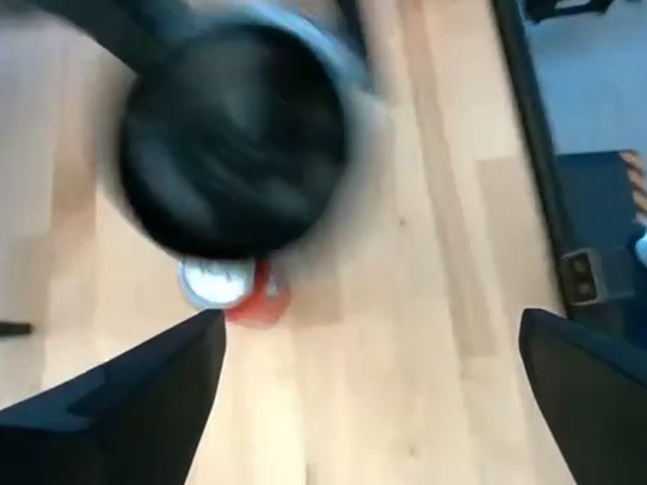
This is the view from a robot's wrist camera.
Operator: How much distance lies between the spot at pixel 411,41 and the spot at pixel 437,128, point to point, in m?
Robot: That's roughly 0.102 m.
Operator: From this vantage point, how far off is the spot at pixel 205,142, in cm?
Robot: 14.6 cm, roughly.
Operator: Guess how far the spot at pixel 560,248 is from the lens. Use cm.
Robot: Depth: 39.9 cm.
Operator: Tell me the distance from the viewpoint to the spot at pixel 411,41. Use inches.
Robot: Its depth is about 18.5 in.
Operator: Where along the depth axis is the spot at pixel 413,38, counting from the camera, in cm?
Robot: It's 47.2 cm away.
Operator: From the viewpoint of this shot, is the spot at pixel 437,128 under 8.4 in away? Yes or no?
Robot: no
